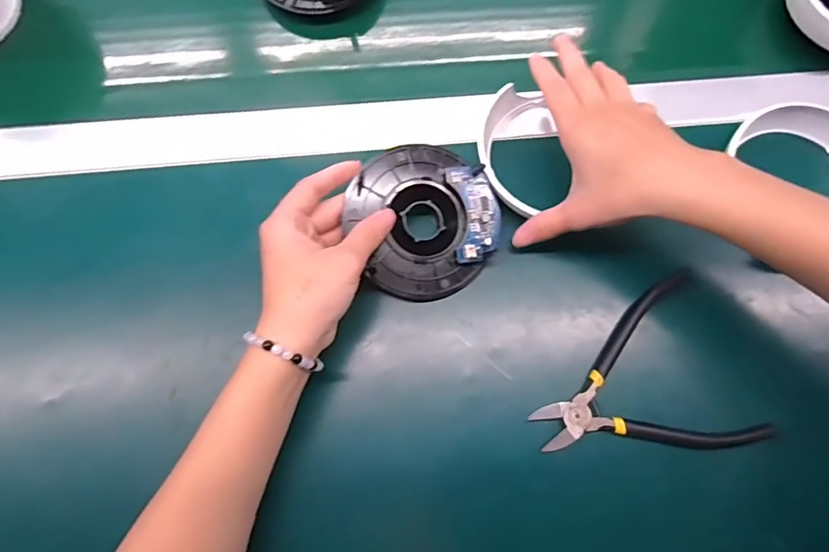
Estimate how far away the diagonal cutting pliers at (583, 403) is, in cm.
31.5
